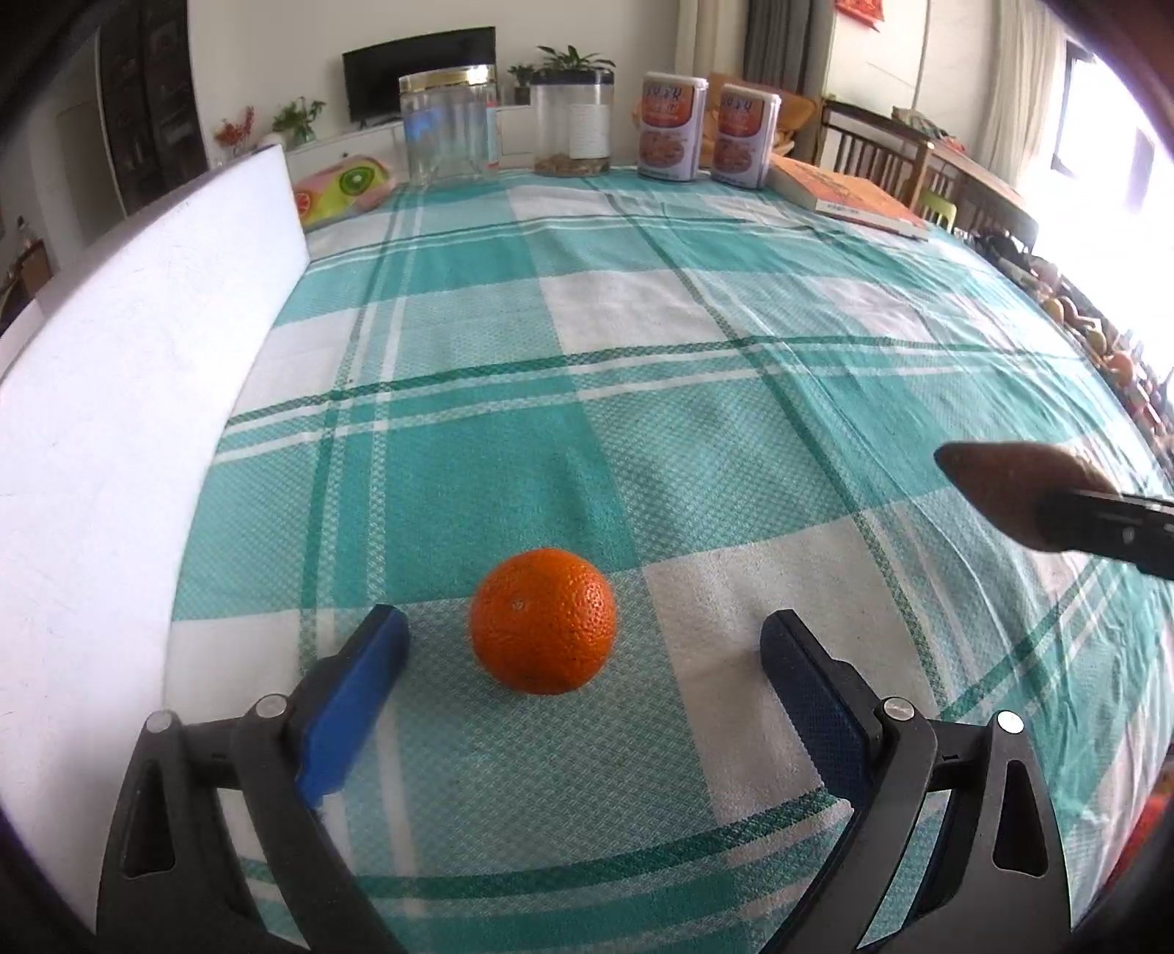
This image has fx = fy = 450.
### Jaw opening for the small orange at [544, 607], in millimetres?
32 mm or so.

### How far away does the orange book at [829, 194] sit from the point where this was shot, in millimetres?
Roughly 357 mm.

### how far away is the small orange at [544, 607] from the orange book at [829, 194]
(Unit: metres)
0.509 m or so.

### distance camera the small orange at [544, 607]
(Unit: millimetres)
I'd say 93 mm.

